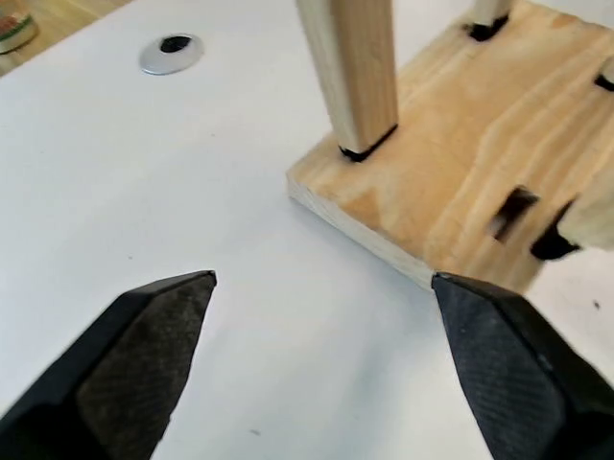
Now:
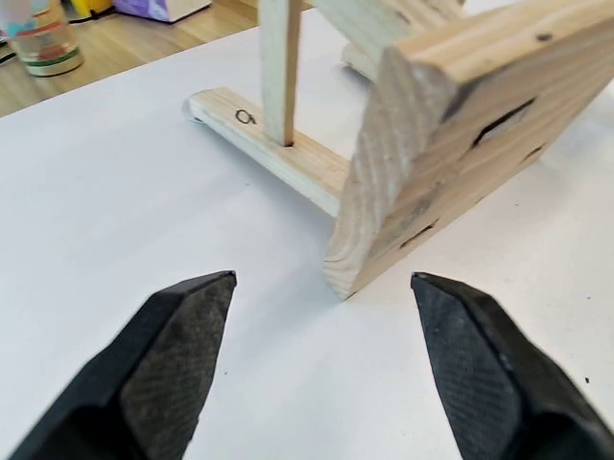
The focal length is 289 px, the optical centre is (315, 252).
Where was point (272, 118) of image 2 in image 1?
moved
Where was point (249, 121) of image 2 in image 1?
moved
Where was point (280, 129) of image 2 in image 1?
moved
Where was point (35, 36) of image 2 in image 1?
out of view
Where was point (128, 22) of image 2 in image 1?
out of view
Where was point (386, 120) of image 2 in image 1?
moved
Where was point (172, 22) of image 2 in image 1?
out of view
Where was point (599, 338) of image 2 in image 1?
out of view
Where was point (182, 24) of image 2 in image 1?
out of view
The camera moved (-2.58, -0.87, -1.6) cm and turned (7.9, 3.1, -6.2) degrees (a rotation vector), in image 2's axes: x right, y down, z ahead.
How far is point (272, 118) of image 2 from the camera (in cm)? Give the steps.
Match in image 1: it moved, so can't triangulate
Depth ~ 21.9 cm
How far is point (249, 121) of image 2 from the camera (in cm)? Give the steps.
Match in image 1: it moved, so can't triangulate
Depth ~ 25.0 cm
